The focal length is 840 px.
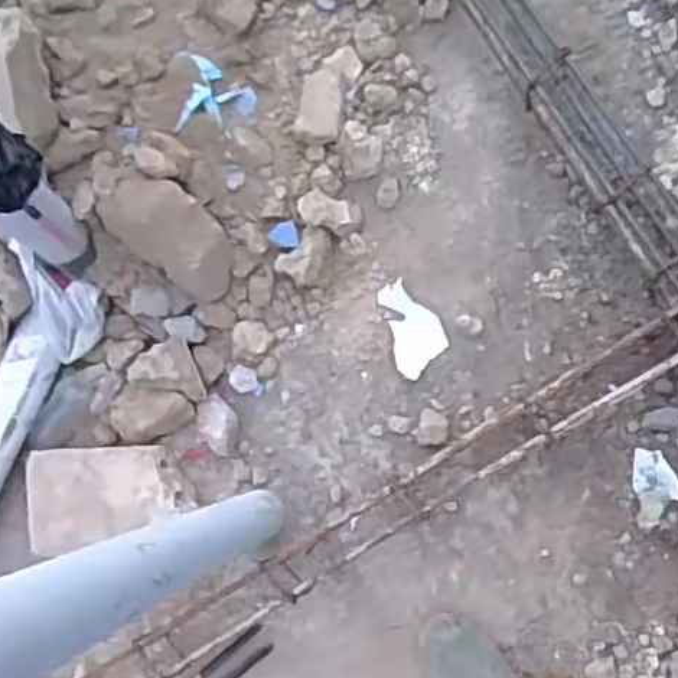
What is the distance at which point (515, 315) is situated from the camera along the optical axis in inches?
48.04

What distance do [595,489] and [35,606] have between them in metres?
0.842

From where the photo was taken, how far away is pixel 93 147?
1.173 metres

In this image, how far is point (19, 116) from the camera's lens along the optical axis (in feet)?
3.537

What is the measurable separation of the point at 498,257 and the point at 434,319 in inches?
5.09

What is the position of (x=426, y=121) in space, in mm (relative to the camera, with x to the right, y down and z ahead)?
(131, -317, 1269)

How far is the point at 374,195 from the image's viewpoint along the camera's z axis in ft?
4.153

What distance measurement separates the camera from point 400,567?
120.8cm

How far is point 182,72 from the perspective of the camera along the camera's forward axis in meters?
1.222

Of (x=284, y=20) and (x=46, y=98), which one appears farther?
(x=284, y=20)

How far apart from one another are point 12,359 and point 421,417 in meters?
0.600

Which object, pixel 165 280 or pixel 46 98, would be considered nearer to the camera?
pixel 46 98

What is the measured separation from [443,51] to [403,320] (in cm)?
39.8

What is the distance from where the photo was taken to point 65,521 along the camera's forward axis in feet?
4.004

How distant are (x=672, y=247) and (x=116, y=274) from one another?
2.627 ft

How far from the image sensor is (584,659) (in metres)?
1.162

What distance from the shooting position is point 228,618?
1295 millimetres

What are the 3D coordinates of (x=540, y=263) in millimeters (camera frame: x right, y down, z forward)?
(294, -109, 1219)

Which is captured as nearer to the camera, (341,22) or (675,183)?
(675,183)

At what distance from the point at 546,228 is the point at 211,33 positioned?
0.554 metres

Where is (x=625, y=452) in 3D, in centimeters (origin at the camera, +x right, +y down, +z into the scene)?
(41.1, 16.2, 116.5)
